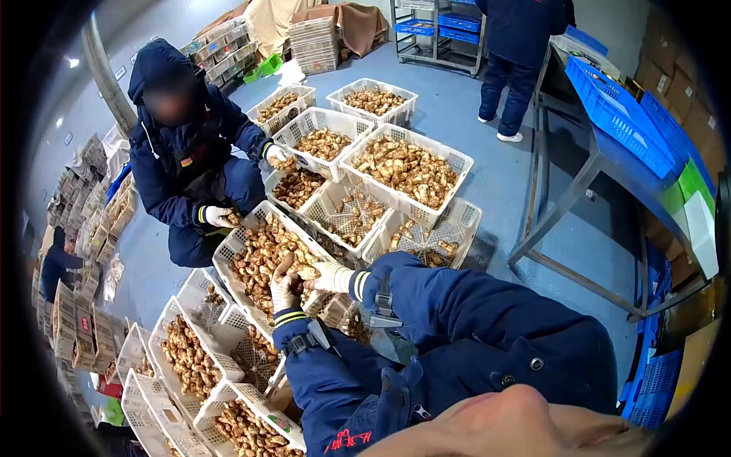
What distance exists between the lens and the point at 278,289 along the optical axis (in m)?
0.469

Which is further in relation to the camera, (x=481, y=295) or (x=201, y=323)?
(x=201, y=323)

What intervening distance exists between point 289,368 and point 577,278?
1385 mm

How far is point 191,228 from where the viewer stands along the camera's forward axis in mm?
698

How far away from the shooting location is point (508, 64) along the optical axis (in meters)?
1.092

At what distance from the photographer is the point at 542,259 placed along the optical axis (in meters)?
0.891

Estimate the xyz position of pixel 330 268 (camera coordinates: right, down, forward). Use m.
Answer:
(-0.111, 0.100, 0.530)

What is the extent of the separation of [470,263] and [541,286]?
0.414m

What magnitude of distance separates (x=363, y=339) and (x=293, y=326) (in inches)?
22.27

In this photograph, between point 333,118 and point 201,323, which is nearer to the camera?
point 201,323

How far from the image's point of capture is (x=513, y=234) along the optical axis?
1.087 m

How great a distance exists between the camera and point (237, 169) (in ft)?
2.624

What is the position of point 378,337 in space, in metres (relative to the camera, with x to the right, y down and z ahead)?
(0.000, 0.476, 0.914)

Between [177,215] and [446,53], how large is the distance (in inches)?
116.87

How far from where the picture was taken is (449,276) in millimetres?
396

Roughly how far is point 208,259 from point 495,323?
98.1 cm

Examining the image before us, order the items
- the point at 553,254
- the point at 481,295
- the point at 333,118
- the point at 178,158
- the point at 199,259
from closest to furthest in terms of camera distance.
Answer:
the point at 481,295 → the point at 178,158 → the point at 199,259 → the point at 553,254 → the point at 333,118

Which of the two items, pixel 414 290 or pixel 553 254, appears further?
pixel 553 254

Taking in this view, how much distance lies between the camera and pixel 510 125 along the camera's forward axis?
1.333 metres

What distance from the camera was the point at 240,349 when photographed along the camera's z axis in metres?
0.886

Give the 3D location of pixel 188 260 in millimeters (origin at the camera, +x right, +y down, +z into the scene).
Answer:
(-741, 136, 678)

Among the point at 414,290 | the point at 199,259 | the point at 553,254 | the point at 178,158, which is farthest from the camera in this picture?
the point at 553,254

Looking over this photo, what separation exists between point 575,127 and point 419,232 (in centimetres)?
201.9
